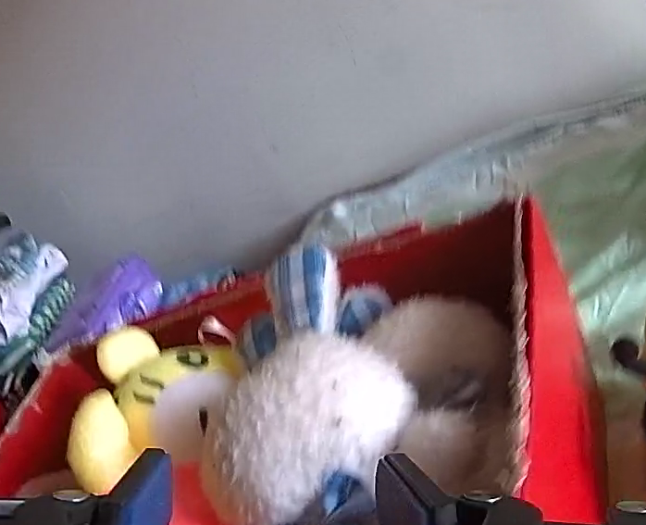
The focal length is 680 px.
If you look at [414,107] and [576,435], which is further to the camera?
[414,107]

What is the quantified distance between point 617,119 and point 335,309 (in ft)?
1.316

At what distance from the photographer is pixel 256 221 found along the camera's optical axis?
0.814 meters

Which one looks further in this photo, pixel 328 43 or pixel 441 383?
pixel 328 43

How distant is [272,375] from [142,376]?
0.349 ft

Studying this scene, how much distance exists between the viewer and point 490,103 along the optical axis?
0.643 m

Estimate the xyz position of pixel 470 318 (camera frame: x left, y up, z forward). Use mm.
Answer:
(-58, -22, 269)

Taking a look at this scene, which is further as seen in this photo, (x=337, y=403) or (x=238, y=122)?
(x=238, y=122)

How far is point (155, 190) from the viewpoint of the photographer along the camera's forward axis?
0.835 meters

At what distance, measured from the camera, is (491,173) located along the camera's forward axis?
595 mm

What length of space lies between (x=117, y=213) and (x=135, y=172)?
77mm

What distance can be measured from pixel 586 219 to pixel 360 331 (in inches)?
9.46

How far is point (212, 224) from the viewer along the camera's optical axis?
33.07 inches

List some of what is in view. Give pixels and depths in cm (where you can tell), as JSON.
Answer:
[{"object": "white rabbit plush", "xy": [313, 423], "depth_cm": 20.5}, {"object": "red cardboard box", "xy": [552, 341]}, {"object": "yellow tiger plush", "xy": [137, 406], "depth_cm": 28.4}]

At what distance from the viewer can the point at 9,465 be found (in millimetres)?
335

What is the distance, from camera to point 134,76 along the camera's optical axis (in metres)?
0.747

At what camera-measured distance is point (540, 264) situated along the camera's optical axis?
0.251 metres

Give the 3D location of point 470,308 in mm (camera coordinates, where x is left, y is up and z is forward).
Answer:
(-60, -18, 274)
